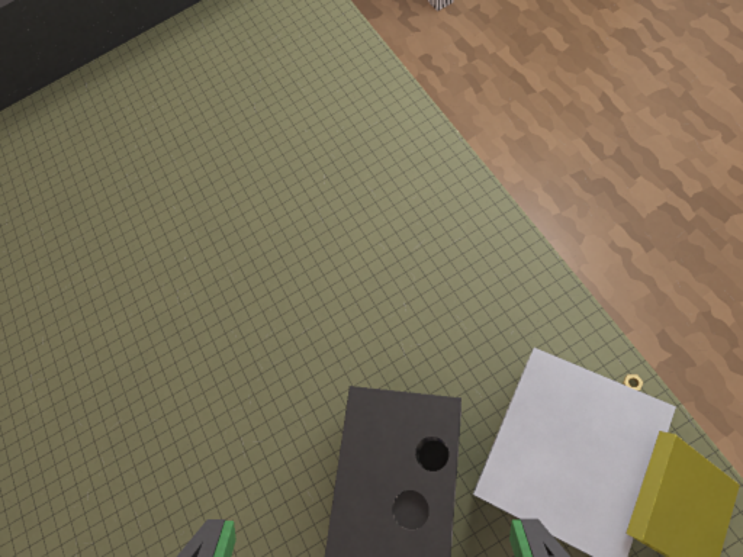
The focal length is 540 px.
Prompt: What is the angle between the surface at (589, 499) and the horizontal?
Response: About 0°.

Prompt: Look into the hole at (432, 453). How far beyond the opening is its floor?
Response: About 3.7 cm.

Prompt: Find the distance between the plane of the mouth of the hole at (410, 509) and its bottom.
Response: About 0.8 cm.

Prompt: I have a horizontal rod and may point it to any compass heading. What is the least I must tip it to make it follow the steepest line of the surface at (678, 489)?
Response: About 44°.

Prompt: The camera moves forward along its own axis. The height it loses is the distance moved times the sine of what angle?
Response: About 67°.

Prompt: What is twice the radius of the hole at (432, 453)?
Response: About 2.5 cm.

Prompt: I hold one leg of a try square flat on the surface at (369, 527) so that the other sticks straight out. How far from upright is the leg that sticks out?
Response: About 0°.

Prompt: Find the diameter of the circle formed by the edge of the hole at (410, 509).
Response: About 2.7 cm.

